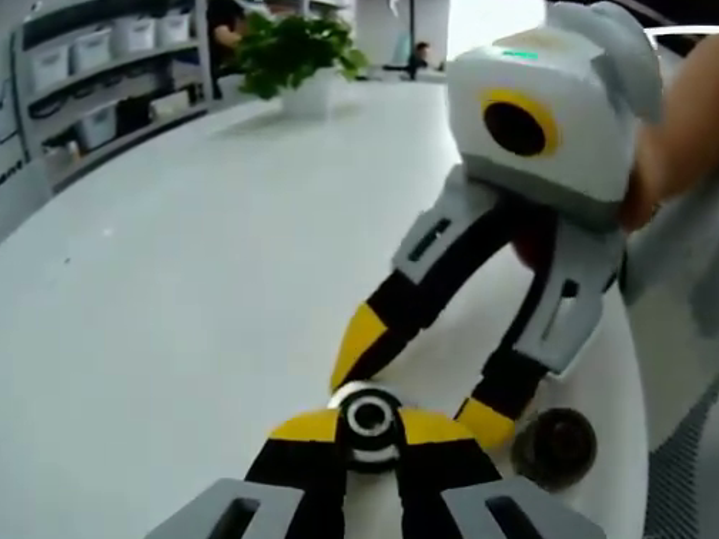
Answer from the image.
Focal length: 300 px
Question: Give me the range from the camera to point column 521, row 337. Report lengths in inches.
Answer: Looks like 3.8 inches.

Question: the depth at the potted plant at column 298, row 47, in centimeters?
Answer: Its depth is about 53.7 centimeters.

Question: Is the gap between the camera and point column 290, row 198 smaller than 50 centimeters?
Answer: yes

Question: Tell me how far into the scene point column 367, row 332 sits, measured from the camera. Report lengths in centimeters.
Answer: Roughly 13.6 centimeters.

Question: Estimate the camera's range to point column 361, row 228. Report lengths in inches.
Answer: Depth: 10.6 inches.

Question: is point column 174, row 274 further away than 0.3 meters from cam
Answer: no

